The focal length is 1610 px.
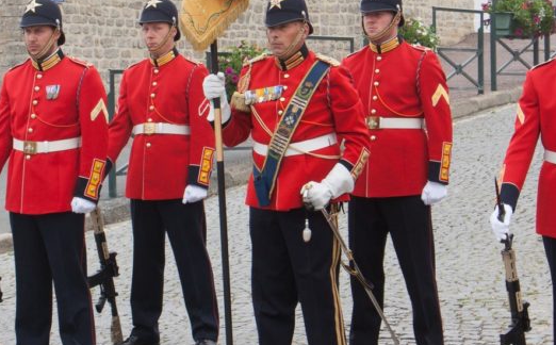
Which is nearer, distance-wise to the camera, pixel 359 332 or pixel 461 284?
pixel 359 332

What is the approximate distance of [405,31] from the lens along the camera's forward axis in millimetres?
21291

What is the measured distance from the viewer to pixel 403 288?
36.1ft

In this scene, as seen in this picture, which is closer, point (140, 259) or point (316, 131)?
point (316, 131)

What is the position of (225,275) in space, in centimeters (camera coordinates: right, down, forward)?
(-26, 50, 790)

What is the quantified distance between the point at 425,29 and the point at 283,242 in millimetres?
13826

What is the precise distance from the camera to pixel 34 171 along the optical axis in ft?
28.8

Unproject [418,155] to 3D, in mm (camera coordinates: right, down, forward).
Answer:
(760, -90, 8768)

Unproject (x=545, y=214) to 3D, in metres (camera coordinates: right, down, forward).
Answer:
(1.27, 0.20, 7.71)

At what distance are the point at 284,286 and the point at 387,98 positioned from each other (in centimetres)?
139

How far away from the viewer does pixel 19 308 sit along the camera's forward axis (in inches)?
350

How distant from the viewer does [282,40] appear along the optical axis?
8.05 metres

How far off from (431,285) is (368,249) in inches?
16.2

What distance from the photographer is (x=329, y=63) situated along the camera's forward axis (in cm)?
803

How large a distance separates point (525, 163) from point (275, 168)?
48.1 inches

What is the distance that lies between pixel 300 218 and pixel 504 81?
14760 mm

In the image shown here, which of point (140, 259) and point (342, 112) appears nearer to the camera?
point (342, 112)

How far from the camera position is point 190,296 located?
957 cm

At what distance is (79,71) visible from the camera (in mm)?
8882

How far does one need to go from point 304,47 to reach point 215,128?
2.00 ft

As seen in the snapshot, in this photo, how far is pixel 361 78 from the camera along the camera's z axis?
892cm
